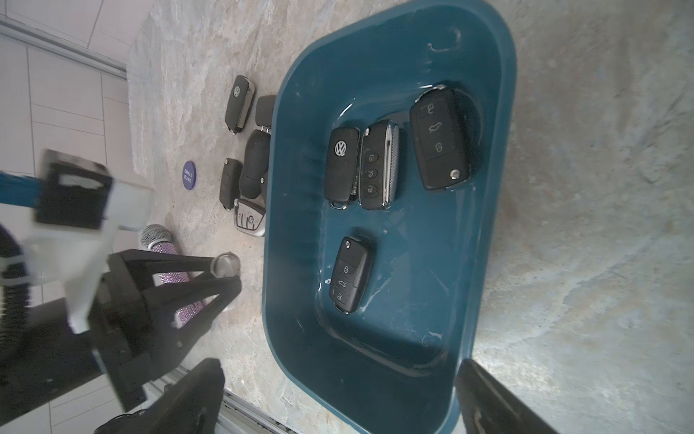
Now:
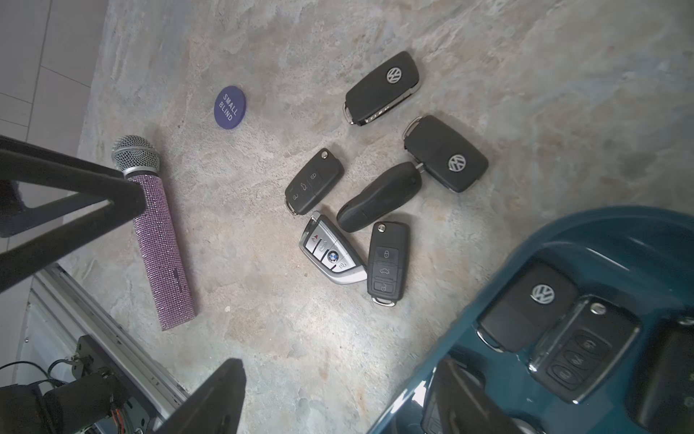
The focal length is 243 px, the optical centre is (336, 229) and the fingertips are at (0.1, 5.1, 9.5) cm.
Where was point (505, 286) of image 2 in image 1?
[326, 159]
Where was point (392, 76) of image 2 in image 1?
[236, 92]
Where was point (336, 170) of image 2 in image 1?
[234, 165]
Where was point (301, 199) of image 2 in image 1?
[225, 196]
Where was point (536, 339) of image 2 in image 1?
[354, 180]
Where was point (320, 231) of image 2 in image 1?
[240, 209]
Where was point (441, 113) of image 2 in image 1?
[270, 92]
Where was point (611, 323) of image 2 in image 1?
[376, 134]
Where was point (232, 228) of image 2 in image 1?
[210, 247]
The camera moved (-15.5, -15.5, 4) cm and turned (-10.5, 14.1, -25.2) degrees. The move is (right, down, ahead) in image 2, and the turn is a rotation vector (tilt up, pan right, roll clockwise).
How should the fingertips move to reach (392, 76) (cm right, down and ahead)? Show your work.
In image 1: (236, 92)
Lens distortion: small
With the camera's turn undone = (236, 92) rotated by (10.5, -14.1, 25.2) degrees = (239, -52)
Parallax in x = 239 - 392 = -153 px
Pixels from centre = 239 - 336 = -97 px
Depth = (focal length × move right - pixels from centre × move ahead) / parallax = (243 × (-15.5) - (-97) × 4) / (-153) = (-3766.5 - (-388)) / (-153) = -3378.5 / (-153) = 22.1 cm
Right of the camera ≈ 5.0 cm
Down from the camera ≈ -13.0 cm
Offset = (right, down, depth) - fingertips = (5.0, -13.0, 22.1) - (0.1, 5.1, 9.5) = (4.9, -18.1, 12.6) cm
Between the fingers? no
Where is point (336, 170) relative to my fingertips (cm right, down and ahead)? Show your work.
In image 1: (234, 165)
Lens distortion: small
With the camera's turn undone = (234, 165) rotated by (10.5, -14.1, 25.2) degrees = (202, 40)
Parallax in x = 202 - 336 = -134 px
Pixels from centre = 202 - 336 = -134 px
Depth = (focal length × move right - pixels from centre × move ahead) / parallax = (243 × (-15.5) - (-134) × 4) / (-134) = (-3766.5 - (-536)) / (-134) = -3230.5 / (-134) = 24.1 cm
Right of the camera ≈ 0.0 cm
Down from the camera ≈ -5.5 cm
Offset = (right, down, depth) - fingertips = (0.0, -5.5, 24.1) - (0.1, 5.1, 9.5) = (-0.1, -10.6, 14.6) cm
Between the fingers? no
